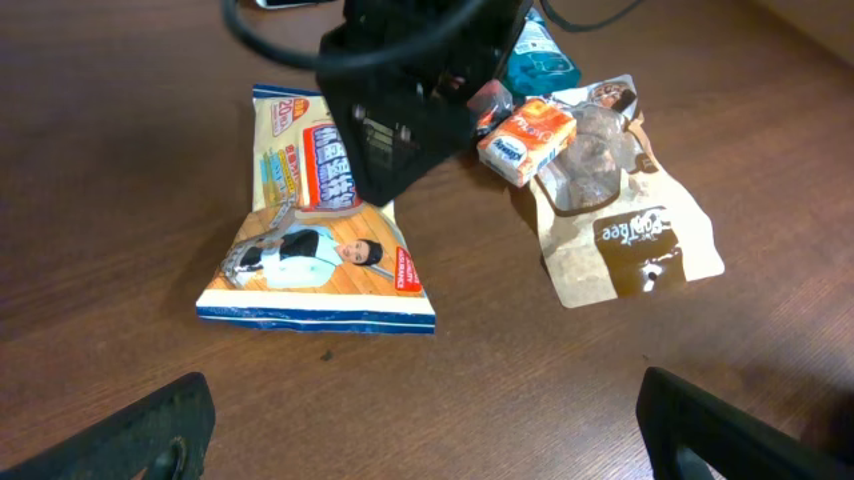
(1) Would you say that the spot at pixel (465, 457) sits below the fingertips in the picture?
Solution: Yes
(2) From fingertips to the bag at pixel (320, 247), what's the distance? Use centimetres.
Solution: 18.3 cm
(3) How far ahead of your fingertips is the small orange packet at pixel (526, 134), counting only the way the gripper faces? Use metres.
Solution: 0.309 m
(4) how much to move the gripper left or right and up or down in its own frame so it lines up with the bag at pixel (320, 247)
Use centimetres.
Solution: Left: 6.5 cm, down: 4.8 cm
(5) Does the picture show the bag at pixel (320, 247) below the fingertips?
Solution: No
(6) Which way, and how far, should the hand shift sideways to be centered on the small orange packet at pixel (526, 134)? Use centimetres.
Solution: Right: 8.6 cm
